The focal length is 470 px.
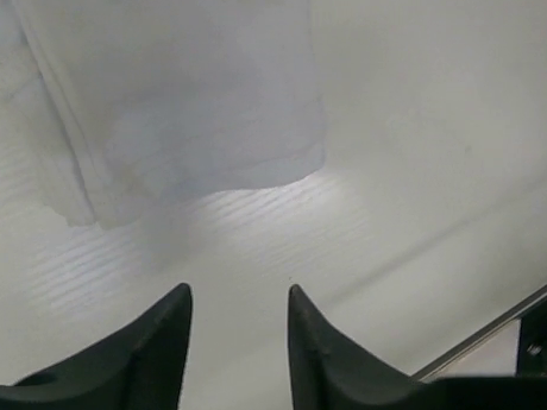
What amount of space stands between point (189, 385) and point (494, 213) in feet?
0.957

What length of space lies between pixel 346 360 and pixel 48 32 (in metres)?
0.196

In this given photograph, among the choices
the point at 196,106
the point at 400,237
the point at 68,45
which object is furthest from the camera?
the point at 400,237

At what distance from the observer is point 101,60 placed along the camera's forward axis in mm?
221

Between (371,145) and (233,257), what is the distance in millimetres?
119

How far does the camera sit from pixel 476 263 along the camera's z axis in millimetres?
419

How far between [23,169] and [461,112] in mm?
295

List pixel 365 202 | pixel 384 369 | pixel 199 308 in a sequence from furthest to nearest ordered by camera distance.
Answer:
pixel 365 202
pixel 199 308
pixel 384 369

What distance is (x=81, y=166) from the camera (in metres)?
0.229

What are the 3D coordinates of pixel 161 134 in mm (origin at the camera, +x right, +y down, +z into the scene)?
(-59, -36, 245)

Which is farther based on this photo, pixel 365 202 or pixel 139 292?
pixel 365 202

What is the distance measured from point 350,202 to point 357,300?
0.082 metres

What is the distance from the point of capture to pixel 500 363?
0.481m

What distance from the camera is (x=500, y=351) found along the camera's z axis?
0.471m

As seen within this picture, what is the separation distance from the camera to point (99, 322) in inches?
10.08

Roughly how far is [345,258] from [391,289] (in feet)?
0.207

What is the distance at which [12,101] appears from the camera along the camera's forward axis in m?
0.207

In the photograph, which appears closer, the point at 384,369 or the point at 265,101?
the point at 384,369

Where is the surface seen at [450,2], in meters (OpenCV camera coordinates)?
(0.115, -0.131, 0.317)

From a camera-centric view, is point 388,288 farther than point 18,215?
Yes

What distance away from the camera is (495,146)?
1.257 ft

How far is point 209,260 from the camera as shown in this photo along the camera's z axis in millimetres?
281

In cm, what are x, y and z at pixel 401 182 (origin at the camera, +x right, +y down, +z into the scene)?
(9.2, -1.6, 34.3)
